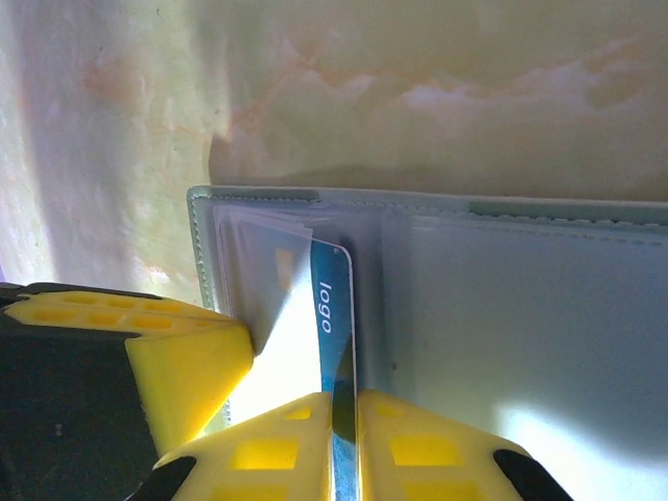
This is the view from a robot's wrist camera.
in the picture how much farther away the spot at pixel x=212, y=46 is than the spot at pixel x=545, y=438
(in cm)
Answer: 4.0 centimetres farther.
Please report the distance between the lens and the spot at pixel x=350, y=34. (in cm)
Answer: It's about 9.2 centimetres away.
I want to know how far the blue credit card seen at x=332, y=303 is from the camera. (in cm)
Answer: Looks like 10.2 centimetres.
Estimate how far from the lens the spot at pixel x=431, y=72 is. (in cm)
Answer: Somewhere near 8.2 centimetres.
Is the distance from the camera to the spot at pixel x=51, y=366 smaller than the distance from the camera to the spot at pixel x=145, y=233? Return a boolean.
Answer: True
Depth estimate for the spot at pixel x=154, y=115, please. (in cm)
Answer: 15.5 centimetres.
